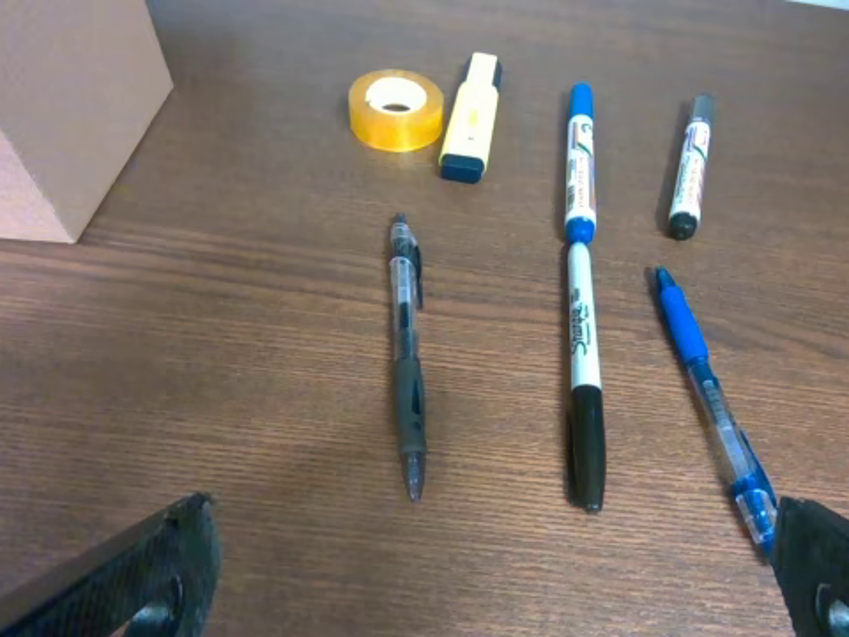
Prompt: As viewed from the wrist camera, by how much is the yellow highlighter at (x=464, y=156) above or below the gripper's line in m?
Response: up by 0.021 metres

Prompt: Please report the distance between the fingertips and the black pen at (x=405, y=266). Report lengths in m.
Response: 0.187 metres

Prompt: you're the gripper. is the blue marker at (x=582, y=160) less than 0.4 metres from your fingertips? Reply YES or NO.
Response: YES

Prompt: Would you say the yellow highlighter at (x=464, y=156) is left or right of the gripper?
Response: left

